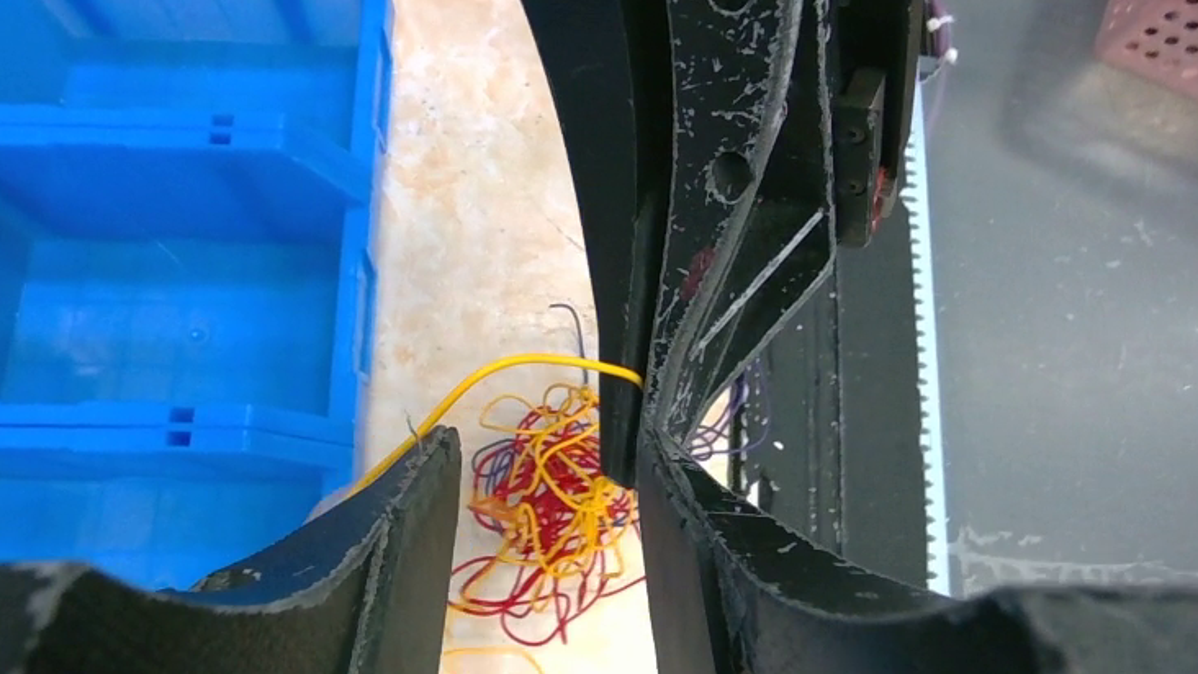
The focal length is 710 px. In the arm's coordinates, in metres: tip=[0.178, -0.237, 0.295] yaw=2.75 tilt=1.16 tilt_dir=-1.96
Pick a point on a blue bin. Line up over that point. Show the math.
Blue bin: pixel (146, 503)
Going straight down, the gripper lands at: (549, 525)
Error right in the image ≈ -0.235 m
Error up in the image ≈ 0.011 m
Image right, in the arm's axes = (cos(yaw), sin(yaw)) = (cos(2.75), sin(2.75)) = (-0.924, 0.382)
Image up, in the arm's axes = (-sin(yaw), cos(yaw)) = (-0.382, -0.924)
Move = error right · image right + error up · image up = -0.235 · (-0.924, 0.382) + 0.011 · (-0.382, -0.924) = (0.213, -0.100) m
Target = tip + move = (0.178, -0.237) + (0.213, -0.100) = (0.391, -0.337) m
Length of the move = √(0.213² + (-0.100)²) = 0.235 m
Lined up before moving (within 0.02 m)? 0.235 ≥ 0.02, so no
